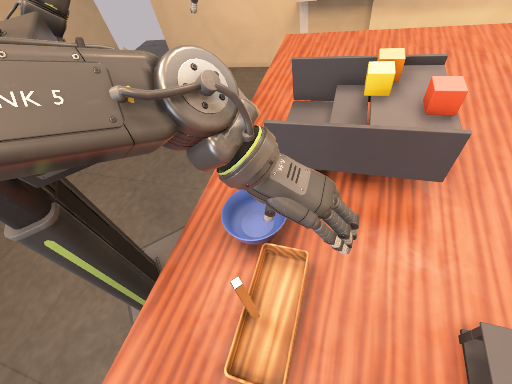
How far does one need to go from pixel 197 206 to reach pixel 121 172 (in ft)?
5.471

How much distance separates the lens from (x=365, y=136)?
1.555 feet

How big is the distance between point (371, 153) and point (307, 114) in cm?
26.5

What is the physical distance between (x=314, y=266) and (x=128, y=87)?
44.2cm

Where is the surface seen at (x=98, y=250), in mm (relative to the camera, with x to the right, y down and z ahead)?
(-436, 162, 716)

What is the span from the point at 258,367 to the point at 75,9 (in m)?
4.184

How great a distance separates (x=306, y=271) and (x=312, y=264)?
0.161 feet

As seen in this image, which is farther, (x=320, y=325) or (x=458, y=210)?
(x=458, y=210)

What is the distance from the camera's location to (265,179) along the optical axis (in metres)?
0.239

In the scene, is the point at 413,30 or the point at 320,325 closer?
the point at 320,325

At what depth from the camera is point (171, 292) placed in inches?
20.09

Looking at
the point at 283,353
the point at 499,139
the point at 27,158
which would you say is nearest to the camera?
the point at 27,158

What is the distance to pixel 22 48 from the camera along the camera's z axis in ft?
0.455

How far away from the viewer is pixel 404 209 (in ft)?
1.797

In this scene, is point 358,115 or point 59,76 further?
point 358,115

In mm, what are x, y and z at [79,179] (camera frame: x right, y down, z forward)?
(-1398, -99, 2050)

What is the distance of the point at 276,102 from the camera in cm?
87.8

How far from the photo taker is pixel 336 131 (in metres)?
0.484

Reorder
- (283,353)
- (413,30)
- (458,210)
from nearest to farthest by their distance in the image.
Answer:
(283,353), (458,210), (413,30)

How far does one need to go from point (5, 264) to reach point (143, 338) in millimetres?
1810

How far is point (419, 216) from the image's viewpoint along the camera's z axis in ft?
1.747

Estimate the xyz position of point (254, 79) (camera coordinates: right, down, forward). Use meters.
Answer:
(-0.015, -1.149, 2.642)

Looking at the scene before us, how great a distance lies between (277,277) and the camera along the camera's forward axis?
493 millimetres
